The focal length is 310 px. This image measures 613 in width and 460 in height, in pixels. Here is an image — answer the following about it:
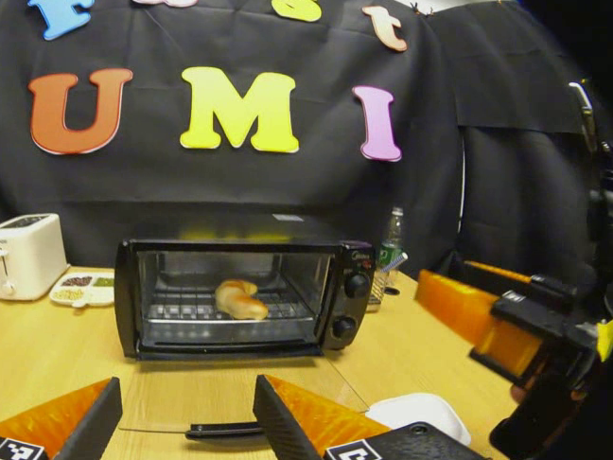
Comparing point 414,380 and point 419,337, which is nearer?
point 414,380

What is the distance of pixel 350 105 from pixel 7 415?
3.625 ft

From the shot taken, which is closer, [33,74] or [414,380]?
[414,380]

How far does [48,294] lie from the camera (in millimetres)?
404

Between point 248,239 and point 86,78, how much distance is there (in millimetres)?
730

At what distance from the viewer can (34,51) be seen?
46.1cm

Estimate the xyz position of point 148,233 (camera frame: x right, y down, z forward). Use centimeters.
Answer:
(-18.4, 0.3, 32.2)

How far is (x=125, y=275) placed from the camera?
0.285 metres

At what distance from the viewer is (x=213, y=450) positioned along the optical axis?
0.209 m

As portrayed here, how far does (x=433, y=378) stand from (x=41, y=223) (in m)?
0.760

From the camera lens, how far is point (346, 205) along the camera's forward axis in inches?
36.61

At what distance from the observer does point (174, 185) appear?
0.717 meters

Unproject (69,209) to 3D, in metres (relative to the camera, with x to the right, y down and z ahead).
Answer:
(-0.600, -0.075, 0.604)

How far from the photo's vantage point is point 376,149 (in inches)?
36.95

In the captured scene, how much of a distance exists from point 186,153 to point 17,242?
489 millimetres

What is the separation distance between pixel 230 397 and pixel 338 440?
0.881 feet

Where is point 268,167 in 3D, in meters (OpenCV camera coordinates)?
(-0.097, -0.195, 0.813)

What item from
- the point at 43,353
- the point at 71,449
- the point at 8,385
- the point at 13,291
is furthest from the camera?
the point at 13,291

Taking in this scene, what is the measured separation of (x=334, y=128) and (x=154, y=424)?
90.3cm

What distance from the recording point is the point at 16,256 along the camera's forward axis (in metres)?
0.337

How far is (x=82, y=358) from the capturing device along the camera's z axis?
0.279 m

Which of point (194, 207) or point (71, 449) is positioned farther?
point (194, 207)

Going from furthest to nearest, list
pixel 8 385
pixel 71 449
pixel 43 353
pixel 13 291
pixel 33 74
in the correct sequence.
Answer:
1. pixel 33 74
2. pixel 13 291
3. pixel 43 353
4. pixel 8 385
5. pixel 71 449
